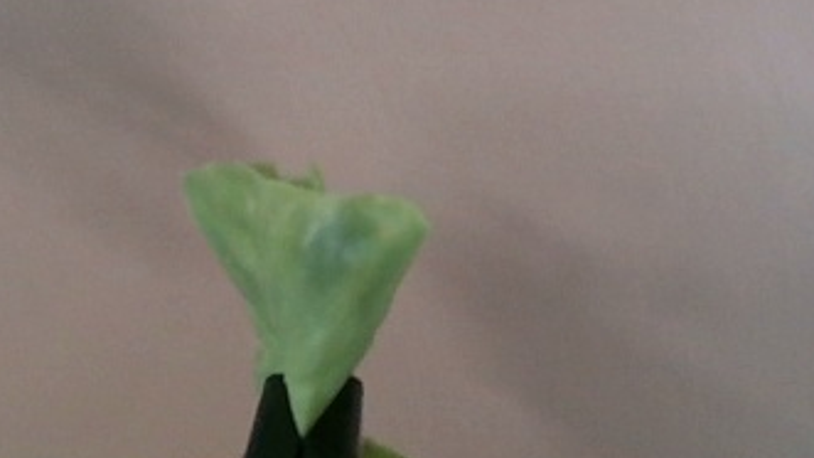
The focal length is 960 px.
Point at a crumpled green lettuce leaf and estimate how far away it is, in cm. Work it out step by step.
Position in the image: (308, 269)
Edge pixels: (247, 303), (426, 228)
Span in pixels = sqrt((426 - 247)**2 + (303 - 228)**2) = 194 px
Physical span ~ 3.1 cm
Depth = focal length * physical span / span in pixels = 960 * 3.1 / 194 = 15.3 cm
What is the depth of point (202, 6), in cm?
31.9
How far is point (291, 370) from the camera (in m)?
0.15
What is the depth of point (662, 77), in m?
0.31
